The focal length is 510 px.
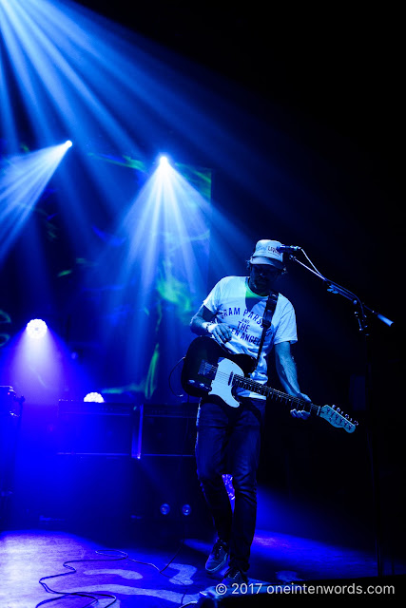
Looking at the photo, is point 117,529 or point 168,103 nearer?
point 117,529

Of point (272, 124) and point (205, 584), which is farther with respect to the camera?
point (272, 124)

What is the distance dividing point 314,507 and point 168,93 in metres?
5.51

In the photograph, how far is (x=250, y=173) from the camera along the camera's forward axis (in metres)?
7.52

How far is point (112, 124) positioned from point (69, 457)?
4.68 metres

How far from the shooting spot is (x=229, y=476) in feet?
17.1

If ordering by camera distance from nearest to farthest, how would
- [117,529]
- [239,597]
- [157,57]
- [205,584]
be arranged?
[239,597] < [205,584] < [117,529] < [157,57]

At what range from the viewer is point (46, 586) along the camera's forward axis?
3.09 m

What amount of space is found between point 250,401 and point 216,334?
0.51 metres

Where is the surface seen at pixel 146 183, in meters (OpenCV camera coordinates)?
(-0.87, -1.86, 7.87)

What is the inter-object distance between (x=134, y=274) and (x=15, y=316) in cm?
179

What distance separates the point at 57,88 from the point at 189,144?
197 centimetres

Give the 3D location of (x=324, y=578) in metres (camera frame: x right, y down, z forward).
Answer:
(0.84, 1.90, 3.52)

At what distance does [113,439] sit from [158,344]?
235cm

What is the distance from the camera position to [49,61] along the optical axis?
255 inches

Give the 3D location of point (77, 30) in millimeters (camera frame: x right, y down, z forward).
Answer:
(-1464, -3189, 5926)

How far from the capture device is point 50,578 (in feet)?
10.8

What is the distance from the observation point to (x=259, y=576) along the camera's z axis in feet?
11.6

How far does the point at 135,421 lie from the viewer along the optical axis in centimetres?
541

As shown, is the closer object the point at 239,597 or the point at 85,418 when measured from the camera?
the point at 239,597

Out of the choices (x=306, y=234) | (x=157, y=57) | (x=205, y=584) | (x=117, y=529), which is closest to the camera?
(x=205, y=584)

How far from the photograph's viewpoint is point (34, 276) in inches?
285

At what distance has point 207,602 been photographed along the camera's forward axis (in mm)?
1710
